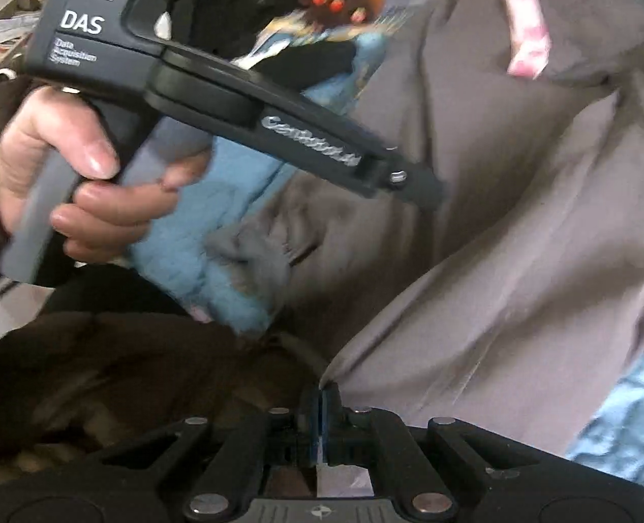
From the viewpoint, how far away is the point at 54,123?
0.380 ft

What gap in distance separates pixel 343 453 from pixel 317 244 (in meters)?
0.232

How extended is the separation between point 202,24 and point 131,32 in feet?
2.557

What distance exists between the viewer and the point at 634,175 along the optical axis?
0.176m

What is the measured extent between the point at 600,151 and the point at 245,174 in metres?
0.435

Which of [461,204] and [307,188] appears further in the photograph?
[307,188]

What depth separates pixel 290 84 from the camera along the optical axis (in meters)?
0.563

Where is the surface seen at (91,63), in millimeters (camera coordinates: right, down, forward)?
(-79, -71, 99)

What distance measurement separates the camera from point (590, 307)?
0.502ft

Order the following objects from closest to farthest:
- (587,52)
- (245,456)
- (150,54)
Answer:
1. (245,456)
2. (150,54)
3. (587,52)

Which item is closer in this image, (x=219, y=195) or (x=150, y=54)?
(x=150, y=54)

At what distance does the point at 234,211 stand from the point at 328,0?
1.667 ft

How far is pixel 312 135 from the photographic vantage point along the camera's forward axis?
4.97 inches

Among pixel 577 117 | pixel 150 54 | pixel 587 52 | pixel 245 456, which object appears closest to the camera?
pixel 245 456

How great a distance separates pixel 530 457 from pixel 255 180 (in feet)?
1.598

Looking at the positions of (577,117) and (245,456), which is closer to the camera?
(245,456)

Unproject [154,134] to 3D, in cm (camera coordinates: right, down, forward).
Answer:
(-7.2, -5.7, 14.7)

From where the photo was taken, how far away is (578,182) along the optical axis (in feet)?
0.622

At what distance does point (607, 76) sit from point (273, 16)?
0.785 metres

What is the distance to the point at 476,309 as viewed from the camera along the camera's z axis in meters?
0.175

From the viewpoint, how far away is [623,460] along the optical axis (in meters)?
0.124

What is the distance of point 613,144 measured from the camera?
0.198 meters

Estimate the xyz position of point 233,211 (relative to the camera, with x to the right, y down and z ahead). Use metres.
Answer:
(-0.118, -0.069, 0.494)
